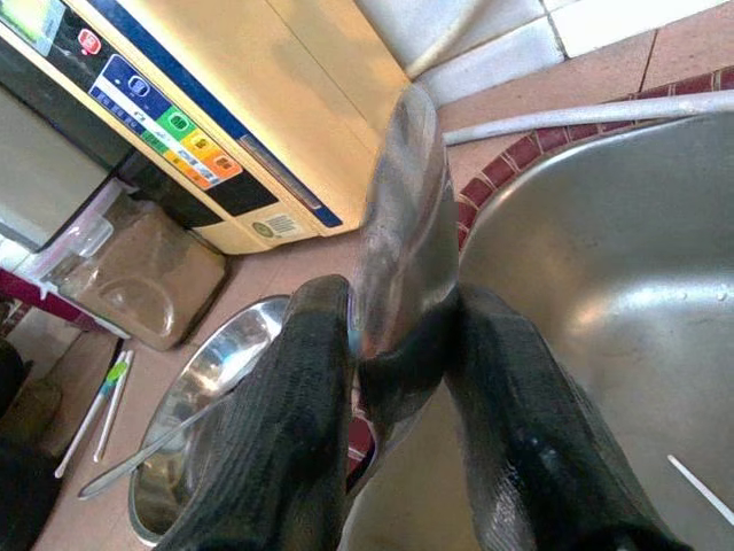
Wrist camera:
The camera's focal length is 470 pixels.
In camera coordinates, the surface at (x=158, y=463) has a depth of 30 cm.
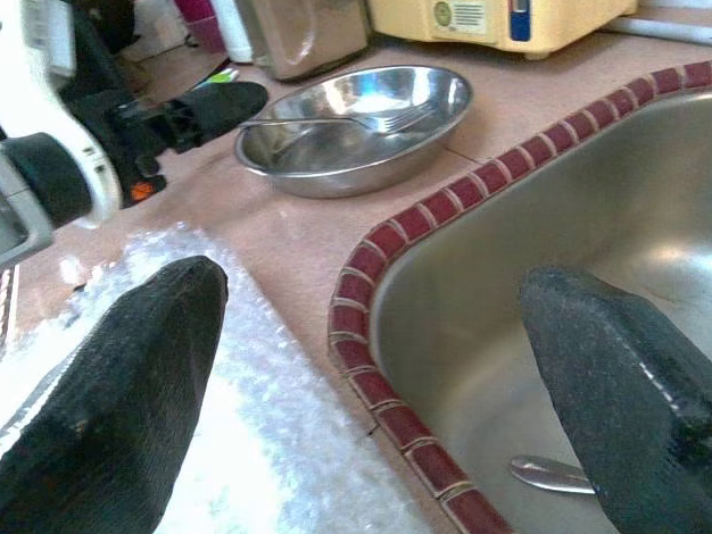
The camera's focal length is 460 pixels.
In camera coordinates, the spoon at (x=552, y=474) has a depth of 29 cm.
